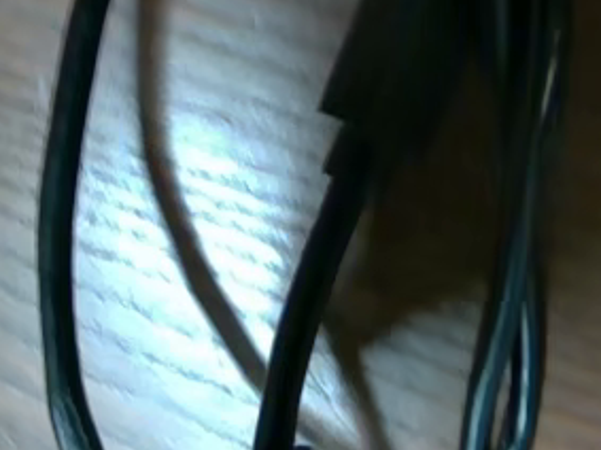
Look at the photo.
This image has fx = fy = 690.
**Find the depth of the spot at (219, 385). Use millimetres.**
117 millimetres

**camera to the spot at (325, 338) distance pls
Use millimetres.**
110 millimetres

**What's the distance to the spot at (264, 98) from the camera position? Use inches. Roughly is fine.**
4 inches

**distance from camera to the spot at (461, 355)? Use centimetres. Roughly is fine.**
11 centimetres

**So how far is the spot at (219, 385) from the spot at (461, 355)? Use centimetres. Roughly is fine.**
4 centimetres

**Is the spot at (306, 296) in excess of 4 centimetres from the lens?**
yes

